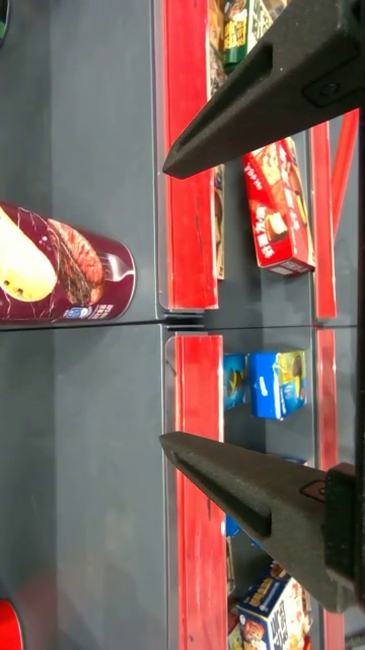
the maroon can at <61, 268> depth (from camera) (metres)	0.211
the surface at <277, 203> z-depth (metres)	0.498
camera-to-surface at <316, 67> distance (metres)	0.071
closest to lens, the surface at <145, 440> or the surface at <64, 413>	surface at <145, 440>
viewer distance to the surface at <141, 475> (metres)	0.258
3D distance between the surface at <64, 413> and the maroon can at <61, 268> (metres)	0.163
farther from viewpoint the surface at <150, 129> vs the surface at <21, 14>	surface at <21, 14>
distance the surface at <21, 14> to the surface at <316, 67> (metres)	0.447
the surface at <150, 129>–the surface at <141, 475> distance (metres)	0.265
